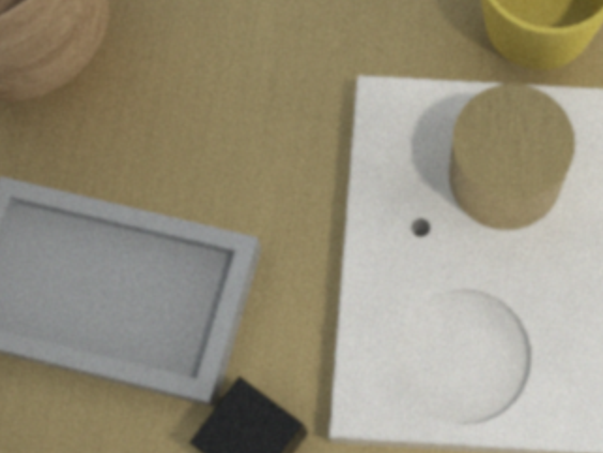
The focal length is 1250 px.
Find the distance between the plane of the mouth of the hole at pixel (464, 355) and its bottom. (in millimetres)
5
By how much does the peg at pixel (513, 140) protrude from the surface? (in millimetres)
36
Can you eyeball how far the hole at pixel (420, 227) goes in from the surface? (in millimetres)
14
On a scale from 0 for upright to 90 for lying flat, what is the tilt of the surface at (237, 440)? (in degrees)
90
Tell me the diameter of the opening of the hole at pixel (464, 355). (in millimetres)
46
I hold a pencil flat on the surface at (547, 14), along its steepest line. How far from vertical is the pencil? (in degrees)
90
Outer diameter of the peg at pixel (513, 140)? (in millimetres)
41
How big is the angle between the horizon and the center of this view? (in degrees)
73
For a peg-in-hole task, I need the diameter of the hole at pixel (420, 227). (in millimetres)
7
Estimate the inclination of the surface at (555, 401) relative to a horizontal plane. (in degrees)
0
